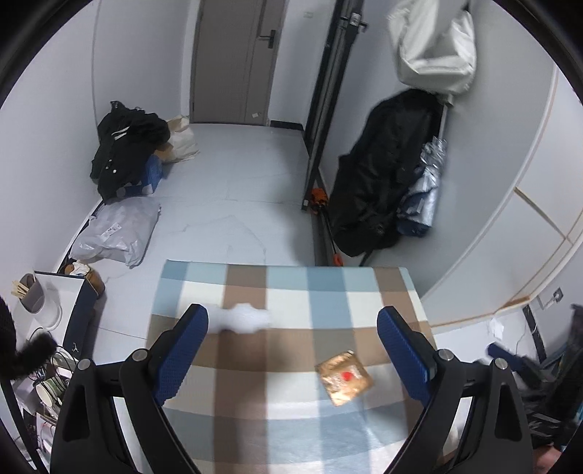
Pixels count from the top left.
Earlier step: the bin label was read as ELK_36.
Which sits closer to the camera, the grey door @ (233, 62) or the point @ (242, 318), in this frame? The point @ (242, 318)
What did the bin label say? The bin label said ELK_36.
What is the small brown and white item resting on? It is on the striped, patterned surface.
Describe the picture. Dark gripper fingers reach over a striped, patterned surface holding a white object and a small brown and white item, with bags hanging on the right and a grey door at the back.
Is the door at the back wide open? No, it's closed.
